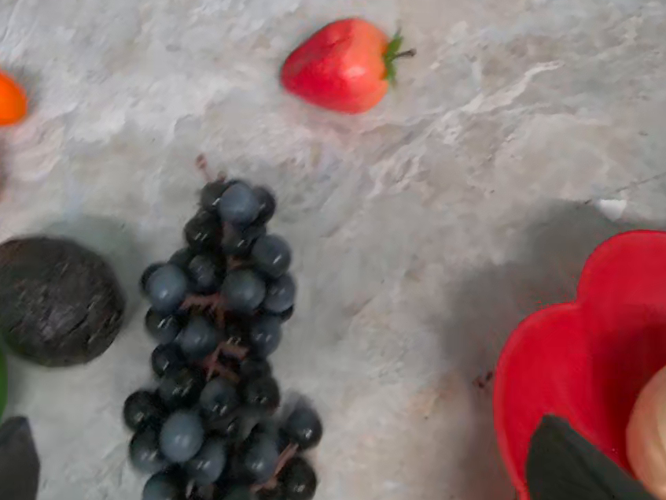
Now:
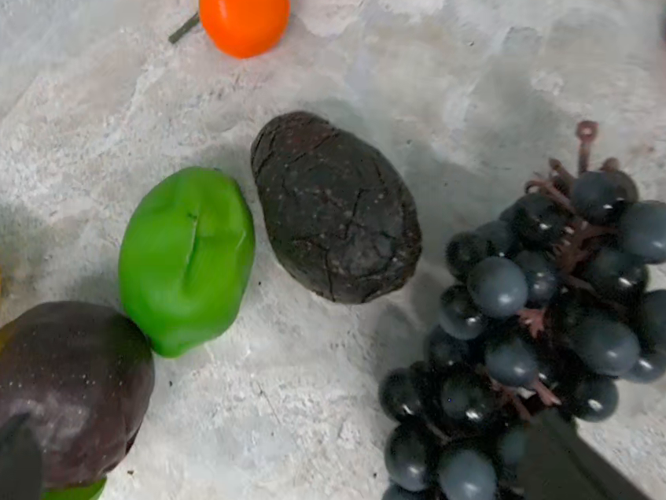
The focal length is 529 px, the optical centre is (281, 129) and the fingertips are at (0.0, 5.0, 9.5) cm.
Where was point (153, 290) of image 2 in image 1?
out of view
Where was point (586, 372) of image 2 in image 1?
[251, 318]
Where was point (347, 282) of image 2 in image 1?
[62, 341]
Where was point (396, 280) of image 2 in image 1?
[101, 322]
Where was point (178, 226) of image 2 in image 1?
out of view
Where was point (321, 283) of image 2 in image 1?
[51, 357]
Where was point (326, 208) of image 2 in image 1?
[26, 293]
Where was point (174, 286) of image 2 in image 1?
out of view
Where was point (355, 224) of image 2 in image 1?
[50, 295]
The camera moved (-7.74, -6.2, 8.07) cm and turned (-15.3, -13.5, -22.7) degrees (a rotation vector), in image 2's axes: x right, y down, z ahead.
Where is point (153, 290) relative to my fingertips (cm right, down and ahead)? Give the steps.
Same point in image 1: out of view, so can't triangulate
Depth by eye: about 19.1 cm
Right of the camera: about -4.6 cm
Down from the camera: about 5.4 cm
Offset = (right, down, depth) - fingertips = (-4.6, 5.4, 19.1) - (0.0, 5.0, 9.5) = (-4.6, 0.4, 9.6) cm
If I closed now, would that point be between the fingertips? no
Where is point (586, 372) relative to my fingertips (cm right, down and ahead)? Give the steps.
Same point in image 1: (251, 318)
Lens distortion: small
Corrected for the turn = (251, 318) rotated by (15.3, 13.5, 22.7) degrees = (332, 172)
Disparity in x = 332 - 586 = -254 px
Pixels from centre = 332 - 281 = 51 px
Depth = (focal length * move right - pixels from centre * move ahead) / disparity = (529 * (-7.74) - 51 * 8.07) / (-254) = (-4094.46 - 411.57) / (-254) = -4506.03 / (-254) = 17.7 cm
Right of the camera: about 10.3 cm
Down from the camera: about 7.6 cm
Offset = (right, down, depth) - fingertips = (10.3, 7.6, 17.7) - (0.0, 5.0, 9.5) = (10.3, 2.6, 8.2) cm
If I closed now, would that point be between the fingertips? no
